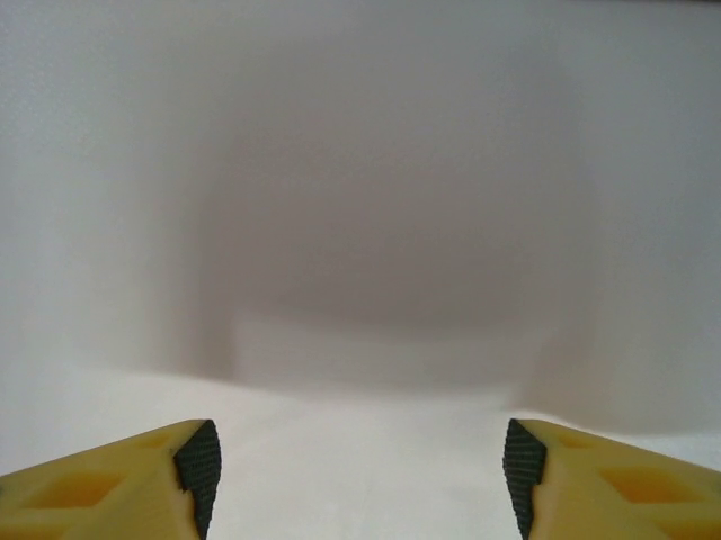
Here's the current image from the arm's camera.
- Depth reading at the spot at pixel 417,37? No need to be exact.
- 4 inches
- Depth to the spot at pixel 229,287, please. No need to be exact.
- 5 inches
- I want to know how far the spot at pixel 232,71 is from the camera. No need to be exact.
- 4 inches
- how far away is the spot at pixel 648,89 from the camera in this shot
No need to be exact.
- 4 inches
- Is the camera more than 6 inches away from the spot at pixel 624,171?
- no
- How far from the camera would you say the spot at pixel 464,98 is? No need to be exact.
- 4 inches
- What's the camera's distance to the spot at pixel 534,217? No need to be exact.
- 4 inches
